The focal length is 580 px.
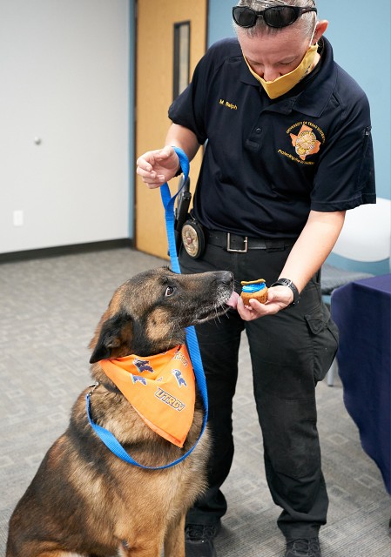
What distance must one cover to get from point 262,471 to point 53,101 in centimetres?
430

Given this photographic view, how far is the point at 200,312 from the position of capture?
5.46ft

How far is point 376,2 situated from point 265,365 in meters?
2.85

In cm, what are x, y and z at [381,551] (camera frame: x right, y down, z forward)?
(68, 99, 211)

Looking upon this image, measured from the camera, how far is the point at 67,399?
10.2ft

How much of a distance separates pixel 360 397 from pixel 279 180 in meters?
1.12

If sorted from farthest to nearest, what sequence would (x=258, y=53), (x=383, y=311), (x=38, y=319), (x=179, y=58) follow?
1. (x=179, y=58)
2. (x=38, y=319)
3. (x=383, y=311)
4. (x=258, y=53)

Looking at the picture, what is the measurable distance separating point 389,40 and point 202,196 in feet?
8.03

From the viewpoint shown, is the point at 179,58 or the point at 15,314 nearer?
the point at 15,314

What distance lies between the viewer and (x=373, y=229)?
3.32 meters

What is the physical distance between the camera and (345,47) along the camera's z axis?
392cm

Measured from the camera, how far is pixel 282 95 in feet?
5.41

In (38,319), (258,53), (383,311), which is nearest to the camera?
(258,53)

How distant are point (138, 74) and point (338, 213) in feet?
15.4

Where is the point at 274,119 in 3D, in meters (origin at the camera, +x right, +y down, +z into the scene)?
(0.23, -0.46, 1.67)

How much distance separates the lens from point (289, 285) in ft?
5.29

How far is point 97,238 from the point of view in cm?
622

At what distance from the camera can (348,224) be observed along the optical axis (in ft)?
11.0

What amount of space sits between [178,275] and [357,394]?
43.4 inches

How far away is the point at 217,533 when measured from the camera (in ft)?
7.16

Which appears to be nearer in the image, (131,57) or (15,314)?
(15,314)

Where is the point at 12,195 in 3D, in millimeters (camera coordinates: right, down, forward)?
(-1757, -799, 5590)
